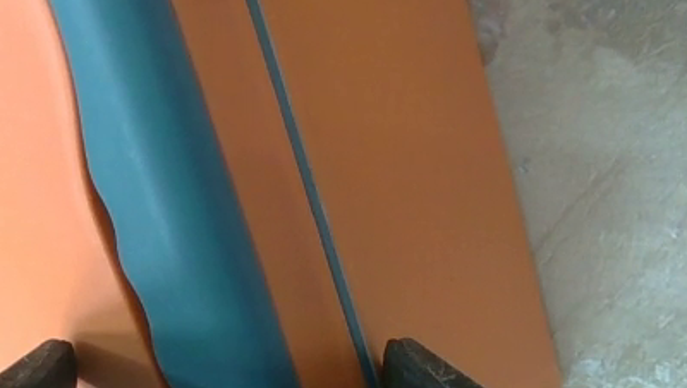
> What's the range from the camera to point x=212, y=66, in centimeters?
12.4 centimeters.
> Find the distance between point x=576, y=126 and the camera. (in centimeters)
24.3 centimeters.
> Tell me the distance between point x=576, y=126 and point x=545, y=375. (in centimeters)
8.2 centimeters.
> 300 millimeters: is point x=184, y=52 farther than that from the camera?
No.
